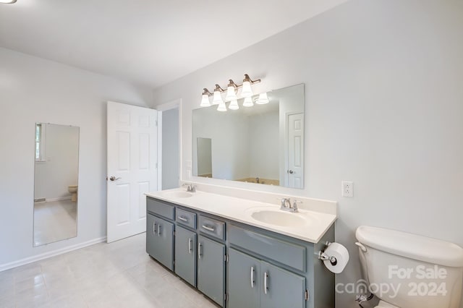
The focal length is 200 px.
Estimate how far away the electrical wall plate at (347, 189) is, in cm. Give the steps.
Edge pixels: (347, 181), (347, 197)
Real size ~ 12.0 cm
Size in pixels = 197 - 181 = 16 px
Distance from the camera = focal length * real size / size in pixels = 200 * 12.0 / 16 = 150.0 cm
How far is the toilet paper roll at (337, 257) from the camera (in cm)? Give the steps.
Edge pixels: (335, 242), (335, 273)
Real size ~ 19.4 cm
Size in pixels = 273 - 242 = 31 px
Distance from the camera = focal length * real size / size in pixels = 200 * 19.4 / 31 = 125.2 cm
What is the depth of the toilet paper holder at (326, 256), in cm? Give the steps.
Edge pixels: (331, 242), (331, 263)
Real size ~ 13.1 cm
Size in pixels = 263 - 242 = 21 px
Distance from the camera = focal length * real size / size in pixels = 200 * 13.1 / 21 = 124.8 cm
